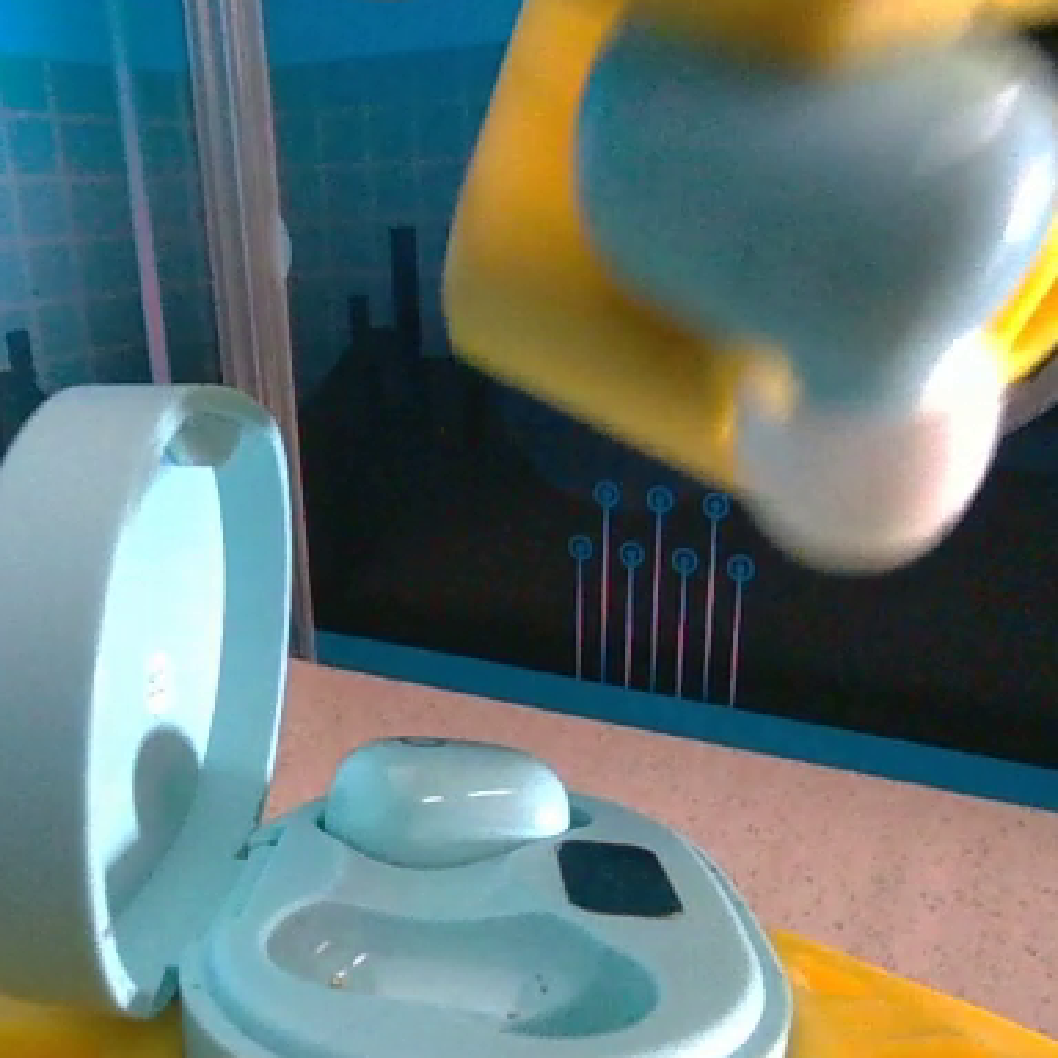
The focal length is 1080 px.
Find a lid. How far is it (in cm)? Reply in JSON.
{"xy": [128, 803], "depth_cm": 7.7}
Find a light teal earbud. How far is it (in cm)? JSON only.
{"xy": [844, 219], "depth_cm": 4.2}
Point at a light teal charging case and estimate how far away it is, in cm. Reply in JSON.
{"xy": [544, 1009], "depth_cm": 6.5}
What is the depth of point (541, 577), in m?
0.748
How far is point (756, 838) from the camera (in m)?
0.549
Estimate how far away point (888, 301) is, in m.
0.043
